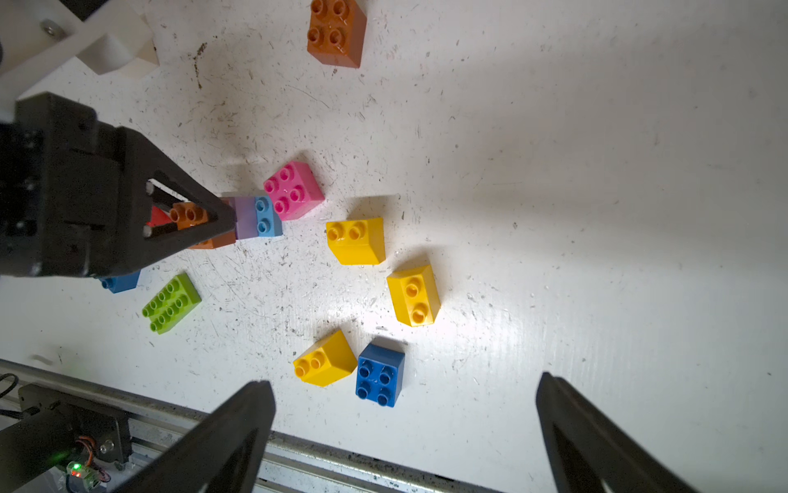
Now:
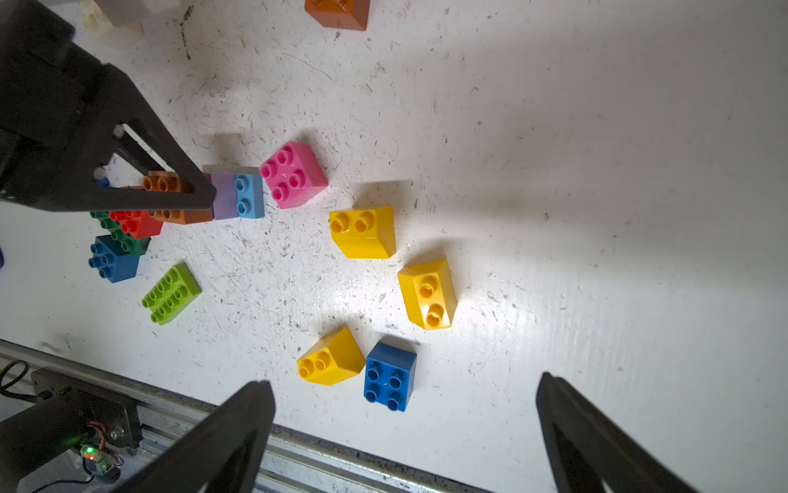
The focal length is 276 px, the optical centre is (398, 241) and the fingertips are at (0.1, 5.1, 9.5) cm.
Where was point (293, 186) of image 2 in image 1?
[293, 200]
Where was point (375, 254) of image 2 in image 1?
[367, 260]
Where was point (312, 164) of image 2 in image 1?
[311, 180]
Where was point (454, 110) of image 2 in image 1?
[435, 135]
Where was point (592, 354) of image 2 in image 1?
[560, 347]
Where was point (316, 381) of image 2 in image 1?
[311, 380]
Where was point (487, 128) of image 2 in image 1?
[463, 150]
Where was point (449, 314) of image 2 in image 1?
[432, 313]
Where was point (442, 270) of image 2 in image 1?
[426, 273]
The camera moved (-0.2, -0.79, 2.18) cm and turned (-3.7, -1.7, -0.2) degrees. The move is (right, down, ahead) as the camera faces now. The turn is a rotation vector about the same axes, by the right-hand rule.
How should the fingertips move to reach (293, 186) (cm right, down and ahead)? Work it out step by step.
Same point in image 1: (293, 200)
Lens distortion: small
Corrected for the turn = (293, 200) rotated by (3.7, 1.7, 0.2) degrees = (301, 182)
Shift in x = 301 - 293 = 8 px, too small to triangulate
Estimated depth ≈ 18.1 cm
Right of the camera ≈ -6.9 cm
Down from the camera ≈ -3.4 cm
From the fingertips = (right, down, depth) - fingertips = (-6.9, -3.4, 18.1) - (0.1, 5.1, 9.5) = (-7.0, -8.5, 8.6) cm
Between the fingers? no
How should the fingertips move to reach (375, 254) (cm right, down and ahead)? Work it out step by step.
Same point in image 1: (367, 260)
Lens distortion: small
Corrected for the turn = (367, 260) rotated by (3.7, 1.7, 0.2) degrees = (375, 242)
Shift in y = 242 - 254 = -12 px
Pixels from centre = 242 - 241 = 1 px
Depth = (focal length · move down - pixels from centre · move ahead) / shift = (276 · (-0.79) - 1 · 2.18) / (-12) = (-218.04 - 2.18) / (-12) = -220.22 / (-12) = 18.4 cm
Right of the camera = (x - centre x) · depth / focal length = (375 - 398) · 18.4 / 276 = -1.5 cm
Down from the camera = (y - centre y) · depth / focal length = (254 - 241) · 18.4 / 276 = 0.9 cm
From the fingertips = (right, down, depth) - fingertips = (-1.5, 0.9, 18.4) - (0.1, 5.1, 9.5) = (-1.6, -4.2, 8.9) cm
Between the fingers? no
